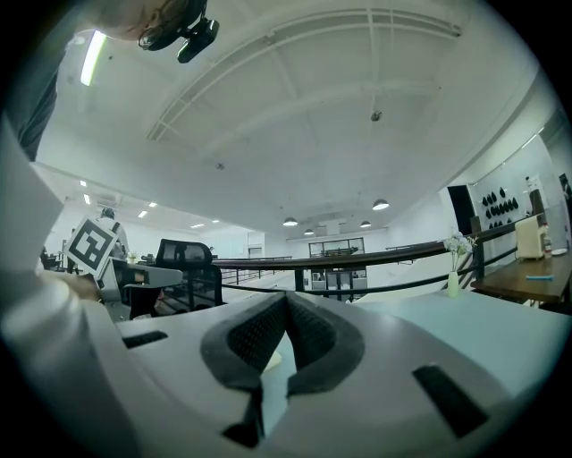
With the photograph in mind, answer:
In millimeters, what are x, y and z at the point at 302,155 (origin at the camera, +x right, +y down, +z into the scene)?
(392, -1655, 2936)

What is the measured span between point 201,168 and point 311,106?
97.91 inches

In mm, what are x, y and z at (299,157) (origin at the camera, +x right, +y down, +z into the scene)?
(335, -1620, 3004)

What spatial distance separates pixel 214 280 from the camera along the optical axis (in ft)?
2.695

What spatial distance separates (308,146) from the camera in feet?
8.912

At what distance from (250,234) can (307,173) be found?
3.871 meters

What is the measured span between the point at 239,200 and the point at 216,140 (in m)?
1.870

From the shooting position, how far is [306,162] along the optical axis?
3.149 m

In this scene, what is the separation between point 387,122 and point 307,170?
2.173m

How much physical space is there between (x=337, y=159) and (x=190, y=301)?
12.166 ft

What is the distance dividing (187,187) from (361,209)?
6.024 m

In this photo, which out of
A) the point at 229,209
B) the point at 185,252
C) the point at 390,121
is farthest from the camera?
the point at 229,209

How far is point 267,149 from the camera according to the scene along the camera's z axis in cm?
264.4

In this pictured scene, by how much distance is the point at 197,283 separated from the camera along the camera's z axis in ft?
2.410

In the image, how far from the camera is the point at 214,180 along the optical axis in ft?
9.459

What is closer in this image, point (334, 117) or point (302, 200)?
point (334, 117)

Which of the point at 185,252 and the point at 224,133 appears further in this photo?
the point at 224,133

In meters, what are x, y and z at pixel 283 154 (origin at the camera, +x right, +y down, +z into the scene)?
(-0.045, -1.624, 2.850)

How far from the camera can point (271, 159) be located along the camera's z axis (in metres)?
2.922

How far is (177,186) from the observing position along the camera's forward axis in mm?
2439

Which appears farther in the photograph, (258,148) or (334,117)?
(258,148)

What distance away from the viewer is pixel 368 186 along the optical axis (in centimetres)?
391.3

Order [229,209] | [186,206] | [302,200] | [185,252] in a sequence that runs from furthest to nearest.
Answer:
[302,200] > [229,209] > [186,206] > [185,252]
